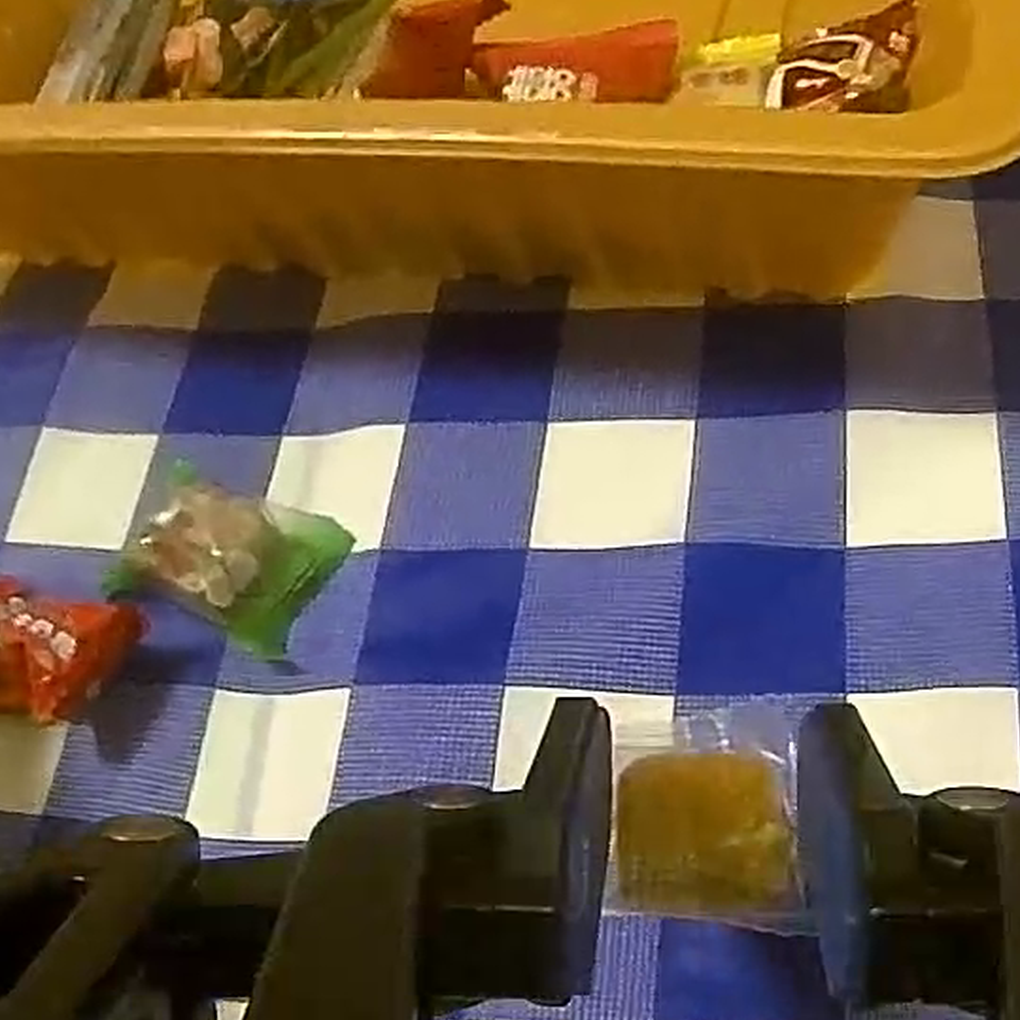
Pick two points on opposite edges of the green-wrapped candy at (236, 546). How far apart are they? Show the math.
Real span ≈ 2.3 cm
Endpoints: (205, 619), (258, 499)
Span in the image = √((258 - 205)² + (619 - 499)²) = 131 px
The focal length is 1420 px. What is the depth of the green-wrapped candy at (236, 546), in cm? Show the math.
Depth = focal length × real span / span in the image = 1420 × 2.3 / 131 = 24.9 cm
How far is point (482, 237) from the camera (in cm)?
26.9
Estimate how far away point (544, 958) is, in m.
0.088
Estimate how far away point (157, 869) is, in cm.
8.1
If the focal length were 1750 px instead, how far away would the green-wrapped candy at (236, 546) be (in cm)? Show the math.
Depth = focal length × real span / span in the image = 1750 × 2.3 / 131 = 30.7 cm
